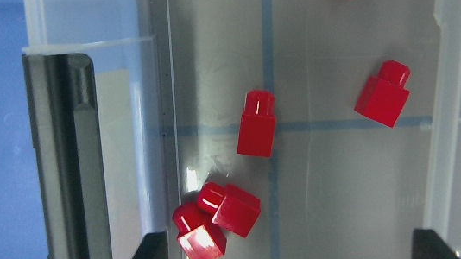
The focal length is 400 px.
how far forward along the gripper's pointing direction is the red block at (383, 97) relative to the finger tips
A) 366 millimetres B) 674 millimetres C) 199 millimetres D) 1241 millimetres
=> C
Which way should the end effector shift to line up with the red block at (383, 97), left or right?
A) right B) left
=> A
